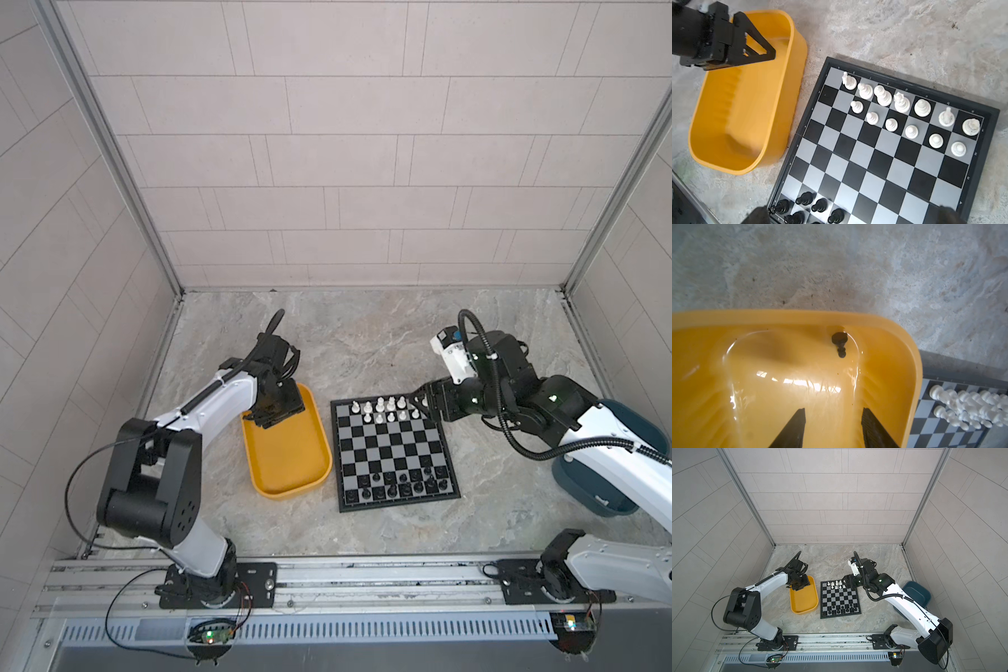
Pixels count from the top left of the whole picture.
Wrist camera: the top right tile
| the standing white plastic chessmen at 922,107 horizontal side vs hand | right |
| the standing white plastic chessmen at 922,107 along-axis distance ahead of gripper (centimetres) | 18.0 |
